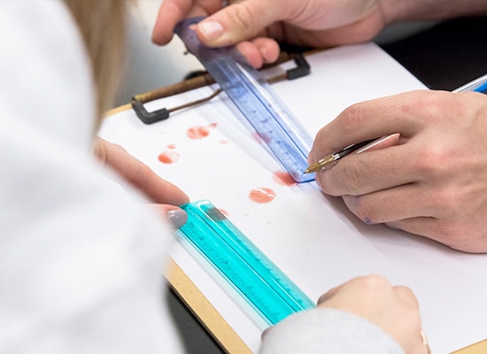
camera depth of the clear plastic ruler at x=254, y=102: 84.1 centimetres
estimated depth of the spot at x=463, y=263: 72.1 centimetres
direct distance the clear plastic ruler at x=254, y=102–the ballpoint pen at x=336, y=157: 11.4 centimetres
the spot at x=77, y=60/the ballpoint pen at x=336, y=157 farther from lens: the ballpoint pen at x=336, y=157
